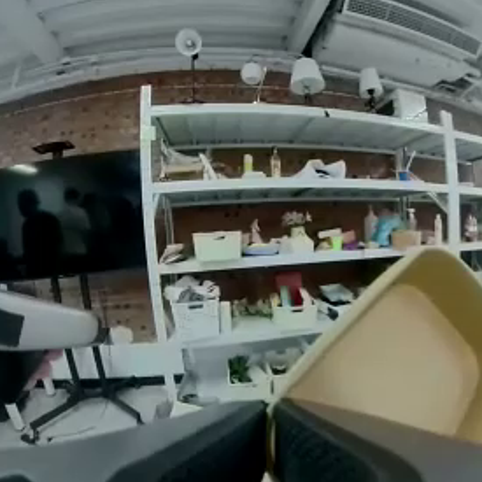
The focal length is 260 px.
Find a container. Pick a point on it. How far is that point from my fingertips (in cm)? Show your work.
Where the fingertips would meet: at (250, 394), depth ≈ 10.7 cm
Container: at (211, 244), depth ≈ 131.9 cm
Ahead = object depth − fingertip depth = 131.9 − 10.7 = 121.2 cm
Right of the fingertips ≈ -27.7 cm
Down from the fingertips ≈ -17.9 cm
Total distance = √(ahead² + right² + down²) = √(121.2² + (-27.7)² + (-17.9)²) = 125.6 cm
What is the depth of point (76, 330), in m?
0.15
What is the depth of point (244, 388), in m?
1.50
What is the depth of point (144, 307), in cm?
198.3
